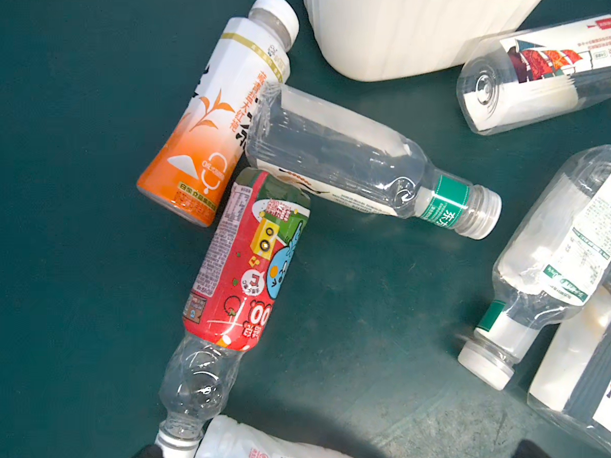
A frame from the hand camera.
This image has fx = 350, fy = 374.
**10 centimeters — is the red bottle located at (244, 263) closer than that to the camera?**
No.

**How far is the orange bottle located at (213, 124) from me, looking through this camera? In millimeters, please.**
274 millimeters.

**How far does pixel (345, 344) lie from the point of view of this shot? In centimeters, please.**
The depth is 29.4 centimeters.

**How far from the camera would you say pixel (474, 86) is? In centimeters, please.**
Estimated at 29.0 centimeters.

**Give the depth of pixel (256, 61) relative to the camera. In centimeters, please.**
Looks like 28.2 centimeters.

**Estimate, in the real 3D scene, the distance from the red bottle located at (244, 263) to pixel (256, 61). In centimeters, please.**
Just about 14.8 centimeters.

